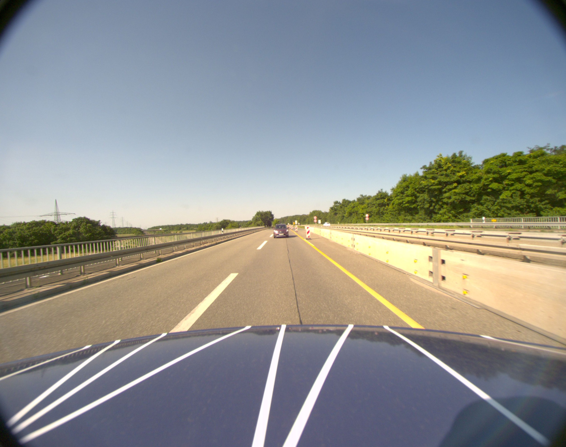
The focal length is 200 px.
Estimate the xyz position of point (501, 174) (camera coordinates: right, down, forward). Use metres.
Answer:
(24.17, -5.62, 22.06)

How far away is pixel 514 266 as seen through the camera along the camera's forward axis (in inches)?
240

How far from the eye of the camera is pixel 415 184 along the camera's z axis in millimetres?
33700

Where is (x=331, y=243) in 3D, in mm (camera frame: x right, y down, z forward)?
(3570, 1351, 14972)

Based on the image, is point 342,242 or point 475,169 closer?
point 342,242

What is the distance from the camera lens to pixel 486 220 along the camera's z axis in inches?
920

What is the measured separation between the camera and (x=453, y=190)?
28.9 m

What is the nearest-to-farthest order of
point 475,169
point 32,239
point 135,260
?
1. point 135,260
2. point 475,169
3. point 32,239

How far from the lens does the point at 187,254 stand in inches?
456

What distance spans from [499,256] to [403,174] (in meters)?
35.0

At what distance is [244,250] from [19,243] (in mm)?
108438

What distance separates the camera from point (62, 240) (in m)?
76.8

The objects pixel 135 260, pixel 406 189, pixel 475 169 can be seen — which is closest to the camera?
pixel 135 260

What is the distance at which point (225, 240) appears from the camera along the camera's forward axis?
20057mm

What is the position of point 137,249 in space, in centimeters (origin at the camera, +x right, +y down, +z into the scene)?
(-741, 121, 1005)

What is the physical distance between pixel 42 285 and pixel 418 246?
50.5ft

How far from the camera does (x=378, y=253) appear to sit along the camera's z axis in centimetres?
720

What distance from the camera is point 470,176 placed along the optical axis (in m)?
25.8

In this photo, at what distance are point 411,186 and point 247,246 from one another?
31.6m

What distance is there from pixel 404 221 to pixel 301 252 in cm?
3401

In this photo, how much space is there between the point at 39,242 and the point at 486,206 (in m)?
129

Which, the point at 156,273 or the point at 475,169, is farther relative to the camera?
the point at 475,169

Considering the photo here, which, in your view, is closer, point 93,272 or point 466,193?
point 93,272
